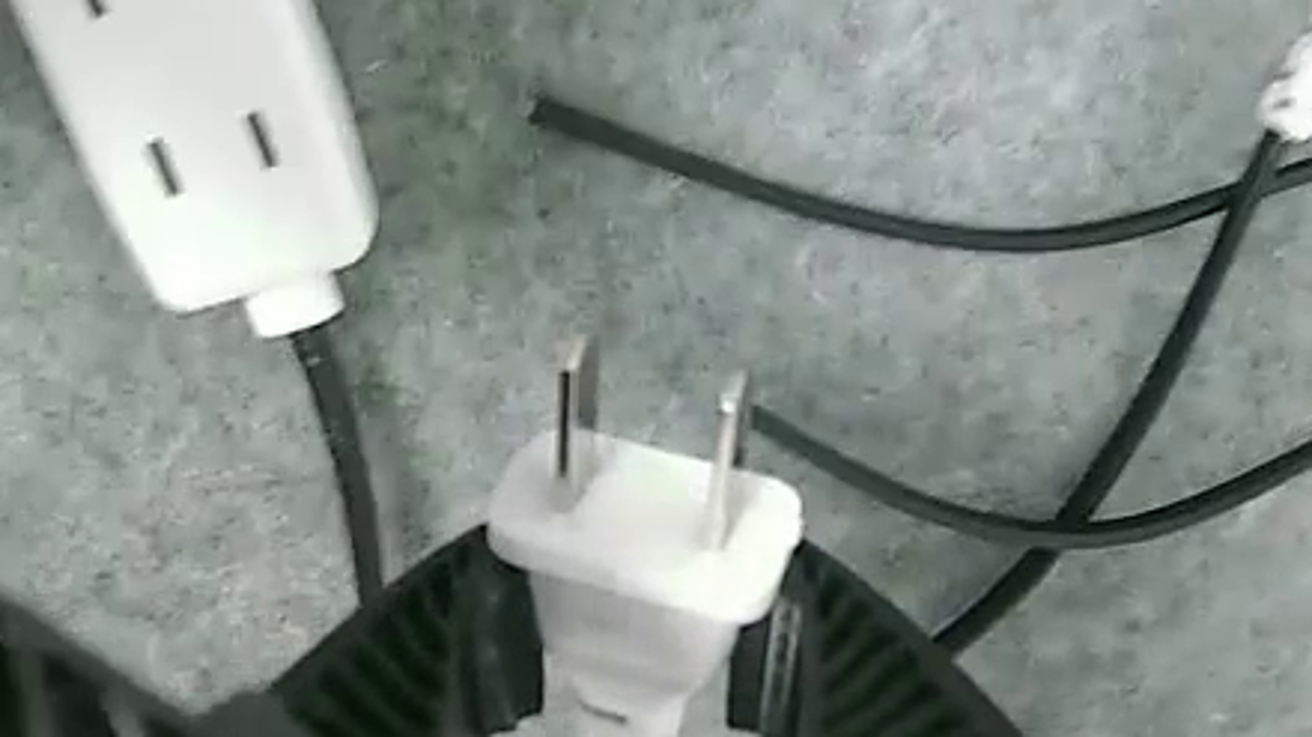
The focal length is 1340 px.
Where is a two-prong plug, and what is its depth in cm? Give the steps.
Location: (636, 532)
Endpoints: (492, 502), (739, 628)
Size in pixels = √((739 - 492)² + (628 - 502)²) = 277 px
Physical size ≈ 2.3 cm
Depth = focal length · physical size / size in pixels = 1340 · 2.3 / 277 = 11.1 cm
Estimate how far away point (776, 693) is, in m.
0.112
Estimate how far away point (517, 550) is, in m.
0.110
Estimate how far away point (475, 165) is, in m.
0.186
